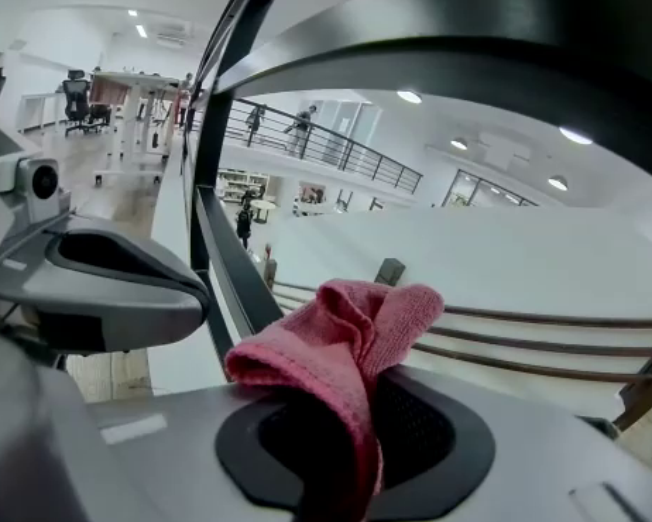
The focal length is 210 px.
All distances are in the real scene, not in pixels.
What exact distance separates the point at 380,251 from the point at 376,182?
181.06 inches

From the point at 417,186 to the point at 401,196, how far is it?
3.223ft

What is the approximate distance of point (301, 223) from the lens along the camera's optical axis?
8.939 ft

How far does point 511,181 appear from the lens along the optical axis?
4335 millimetres

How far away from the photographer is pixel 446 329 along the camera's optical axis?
127.2 centimetres

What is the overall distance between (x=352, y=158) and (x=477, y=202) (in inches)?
163.91

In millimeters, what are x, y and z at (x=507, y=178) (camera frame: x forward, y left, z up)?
(4425, -4993, 2378)

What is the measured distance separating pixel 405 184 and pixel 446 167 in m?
1.53

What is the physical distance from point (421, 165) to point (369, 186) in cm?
278.6

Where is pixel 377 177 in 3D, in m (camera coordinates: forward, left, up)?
(5.975, -1.485, 2.527)

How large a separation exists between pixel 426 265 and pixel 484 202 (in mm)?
5999

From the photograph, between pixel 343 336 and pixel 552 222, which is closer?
pixel 343 336

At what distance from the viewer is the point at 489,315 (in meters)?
1.04

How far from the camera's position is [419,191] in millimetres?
6879

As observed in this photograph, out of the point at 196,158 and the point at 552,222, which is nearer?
the point at 196,158

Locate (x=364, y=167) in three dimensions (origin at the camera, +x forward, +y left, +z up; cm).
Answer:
(553.3, -101.6, 260.8)

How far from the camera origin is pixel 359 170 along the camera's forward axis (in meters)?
5.66

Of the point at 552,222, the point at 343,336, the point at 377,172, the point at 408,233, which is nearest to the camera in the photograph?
the point at 343,336

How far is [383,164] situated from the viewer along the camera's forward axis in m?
5.78

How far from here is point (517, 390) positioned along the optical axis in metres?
0.85

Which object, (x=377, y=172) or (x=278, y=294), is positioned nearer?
(x=278, y=294)

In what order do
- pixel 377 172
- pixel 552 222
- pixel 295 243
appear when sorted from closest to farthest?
pixel 552 222
pixel 295 243
pixel 377 172

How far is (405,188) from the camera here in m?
6.95
